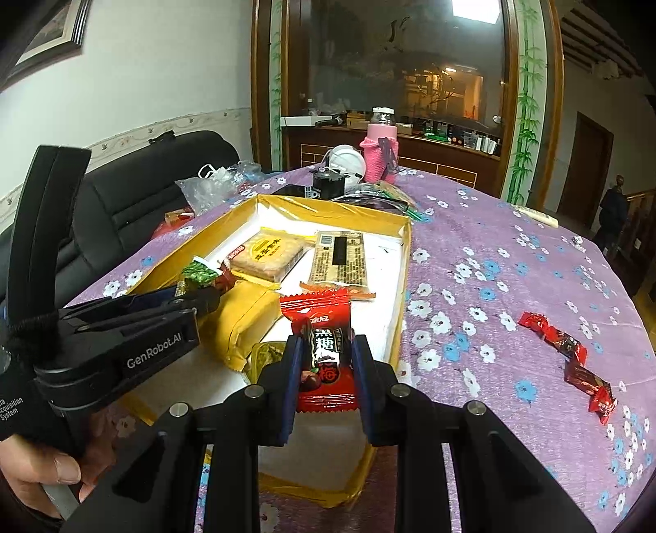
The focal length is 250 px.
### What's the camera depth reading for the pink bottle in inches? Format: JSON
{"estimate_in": 19.5}

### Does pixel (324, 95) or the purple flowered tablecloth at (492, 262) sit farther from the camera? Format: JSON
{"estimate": "pixel (324, 95)"}

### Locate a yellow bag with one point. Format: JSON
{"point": [241, 324]}

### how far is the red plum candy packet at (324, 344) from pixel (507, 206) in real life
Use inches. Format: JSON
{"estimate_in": 24.9}

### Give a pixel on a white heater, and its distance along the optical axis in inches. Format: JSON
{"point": null, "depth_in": null}

